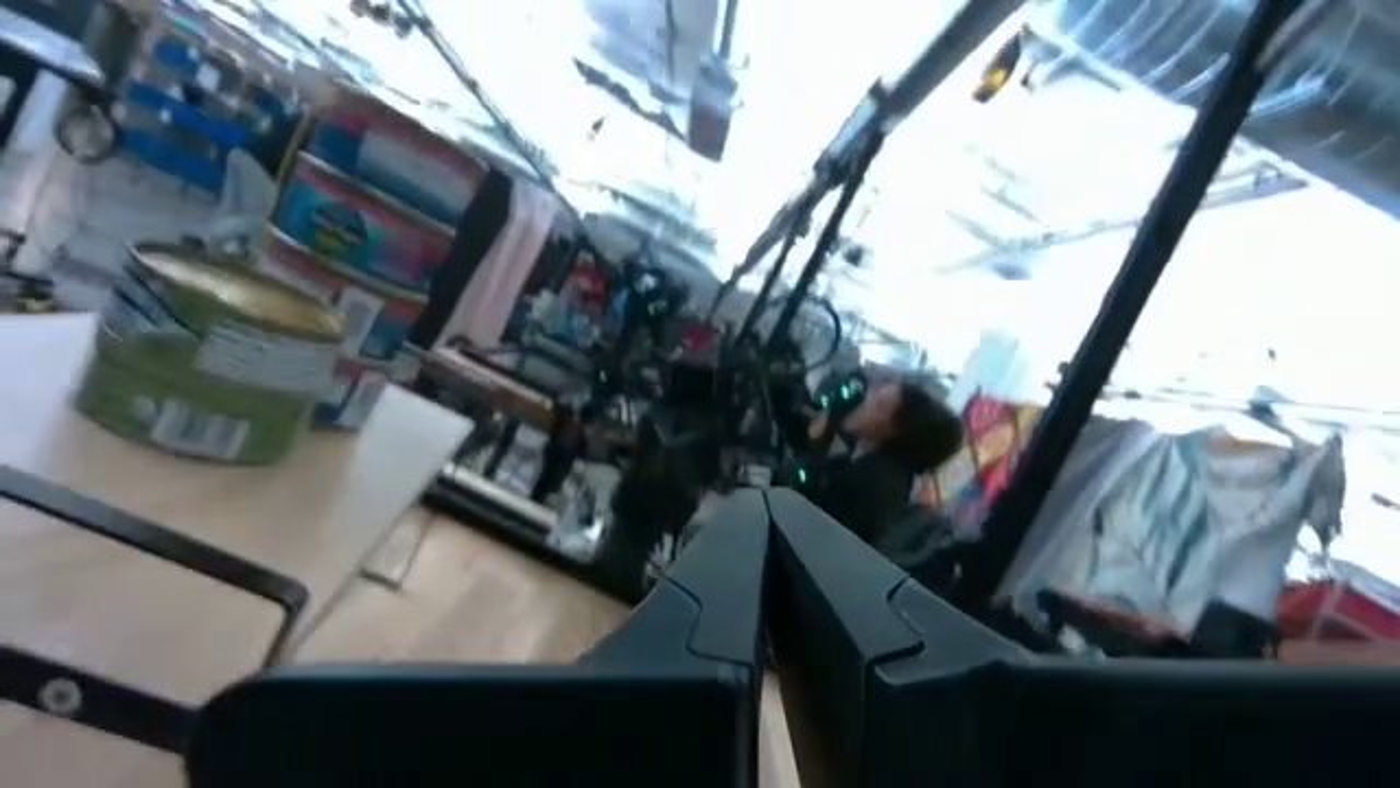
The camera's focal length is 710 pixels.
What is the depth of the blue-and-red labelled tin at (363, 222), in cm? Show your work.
Actual span ≈ 4.0 cm
Edge pixels: (342, 264), (378, 194)
Span in pixels = √((378 - 342)² + (264 - 194)²) = 79 px
Distance from the camera = focal length · actual span / span in pixels = 710 · 4.0 / 79 = 35.9 cm
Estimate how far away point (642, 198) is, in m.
4.47
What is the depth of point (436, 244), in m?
0.39
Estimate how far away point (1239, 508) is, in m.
2.48
